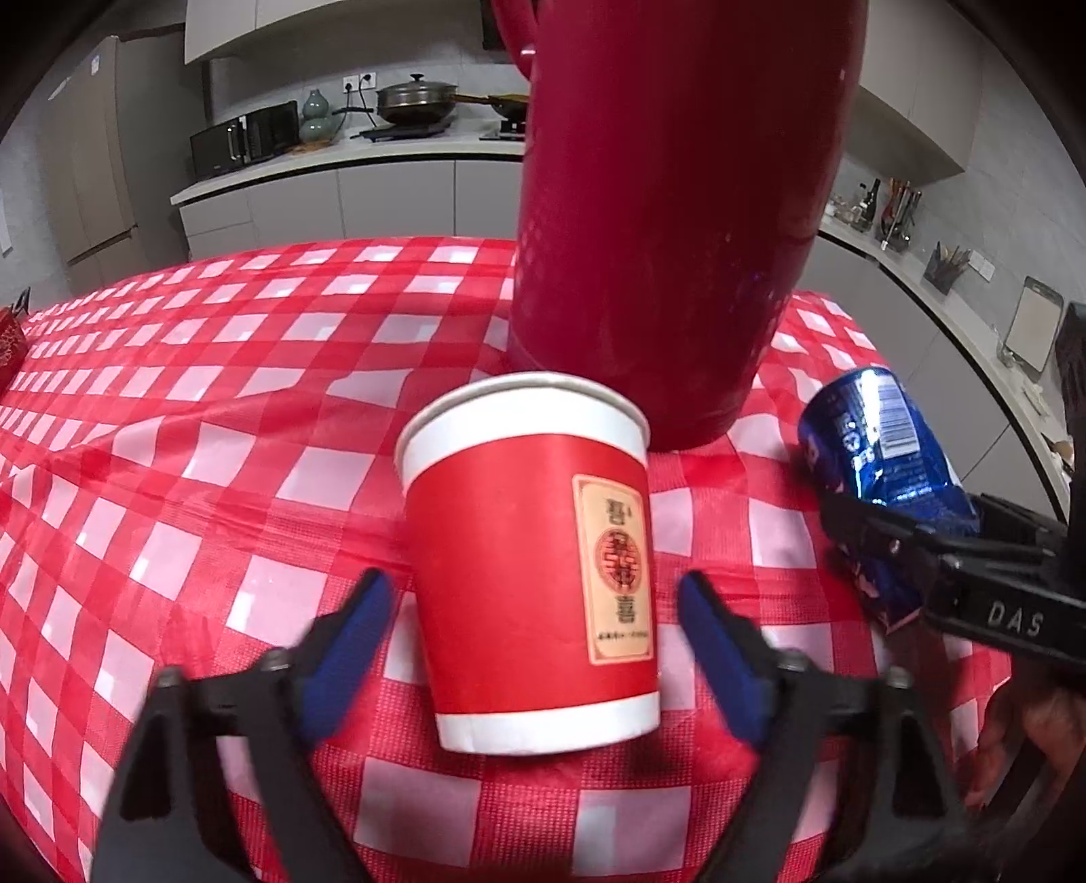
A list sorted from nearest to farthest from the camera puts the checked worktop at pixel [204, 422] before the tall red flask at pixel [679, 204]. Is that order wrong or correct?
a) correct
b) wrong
b) wrong

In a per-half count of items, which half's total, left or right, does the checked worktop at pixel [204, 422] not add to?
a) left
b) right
b) right

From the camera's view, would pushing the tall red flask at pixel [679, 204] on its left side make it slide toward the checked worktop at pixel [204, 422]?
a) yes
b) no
b) no

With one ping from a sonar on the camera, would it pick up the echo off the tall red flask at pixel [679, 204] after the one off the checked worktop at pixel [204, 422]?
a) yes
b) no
b) no

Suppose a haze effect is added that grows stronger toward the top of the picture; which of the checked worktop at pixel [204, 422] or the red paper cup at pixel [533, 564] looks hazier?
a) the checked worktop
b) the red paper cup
a) the checked worktop

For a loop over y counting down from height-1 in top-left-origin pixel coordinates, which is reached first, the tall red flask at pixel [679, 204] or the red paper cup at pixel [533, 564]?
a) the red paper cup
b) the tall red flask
a) the red paper cup

